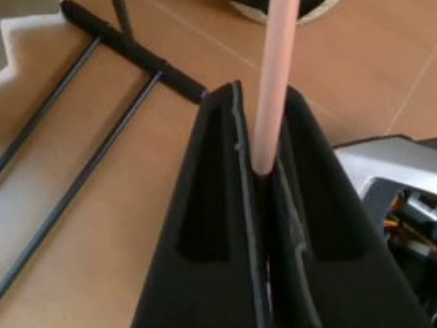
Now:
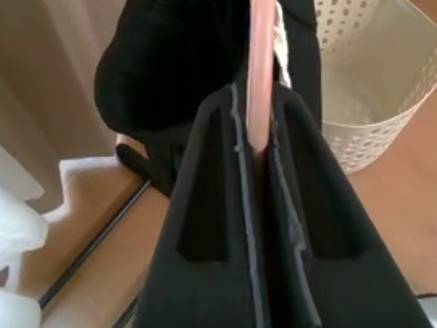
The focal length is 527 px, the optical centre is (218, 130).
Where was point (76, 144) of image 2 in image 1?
[18, 3]
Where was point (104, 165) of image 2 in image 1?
[49, 23]
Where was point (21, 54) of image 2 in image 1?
out of view
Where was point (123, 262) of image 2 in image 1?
[76, 122]
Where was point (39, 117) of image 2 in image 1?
out of view
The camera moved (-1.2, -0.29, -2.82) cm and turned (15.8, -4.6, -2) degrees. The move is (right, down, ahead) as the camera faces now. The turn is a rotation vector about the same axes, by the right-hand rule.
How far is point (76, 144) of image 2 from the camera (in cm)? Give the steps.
Same point in image 1: (18, 3)
Lens distortion: small
Corrected for the turn = (18, 3) rotated by (-15.8, 4.6, 2) degrees = (72, 146)
Shift in x = 72 - 76 = -4 px, too small to triangulate
Depth by eye ≈ 119.5 cm
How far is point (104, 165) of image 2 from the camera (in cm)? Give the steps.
Same point in image 1: (49, 23)
Lens distortion: small
Corrected for the turn = (49, 23) rotated by (-15.8, 4.6, 2) degrees = (99, 166)
Shift in x = 99 - 104 = -5 px, too small to triangulate
Depth by eye ≈ 129.9 cm
